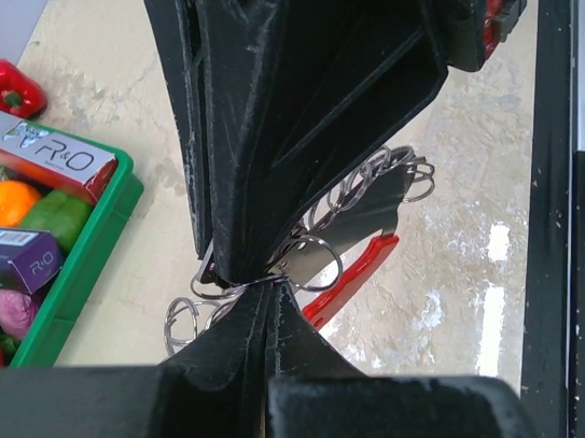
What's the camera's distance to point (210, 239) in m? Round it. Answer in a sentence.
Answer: Its depth is about 0.11 meters.
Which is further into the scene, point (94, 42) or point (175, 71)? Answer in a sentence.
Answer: It would be point (94, 42).
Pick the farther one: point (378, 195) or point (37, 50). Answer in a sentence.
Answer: Point (37, 50) is deeper.
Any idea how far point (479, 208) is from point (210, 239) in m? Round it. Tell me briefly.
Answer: Around 0.37 meters, point to point.
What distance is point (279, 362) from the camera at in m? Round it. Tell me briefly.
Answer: Depth: 0.08 meters.
